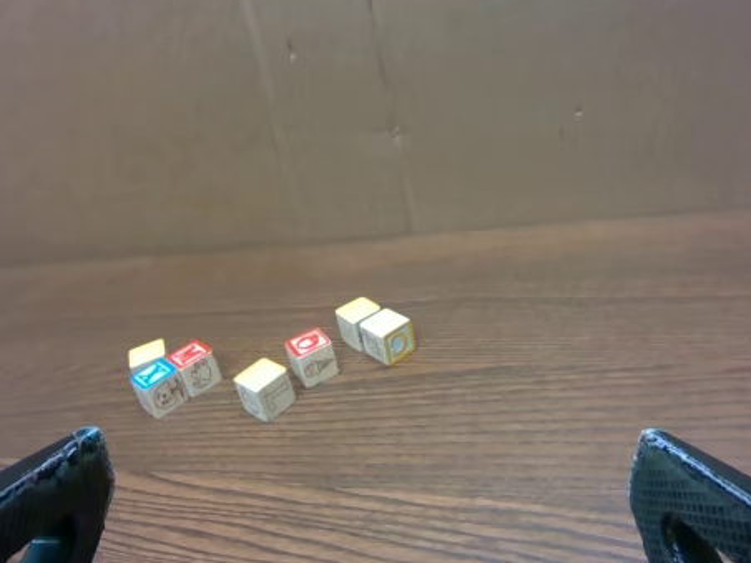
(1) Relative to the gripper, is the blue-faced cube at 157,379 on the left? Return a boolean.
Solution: True
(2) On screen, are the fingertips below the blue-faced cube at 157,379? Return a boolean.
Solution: True
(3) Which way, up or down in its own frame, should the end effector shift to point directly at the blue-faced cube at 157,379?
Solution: Down
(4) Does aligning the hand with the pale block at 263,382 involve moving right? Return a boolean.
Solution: False
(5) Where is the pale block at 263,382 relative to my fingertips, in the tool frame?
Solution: Left 3.0 inches; down 6.7 inches; forward 9.6 inches
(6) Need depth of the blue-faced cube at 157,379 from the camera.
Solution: 16.5 inches
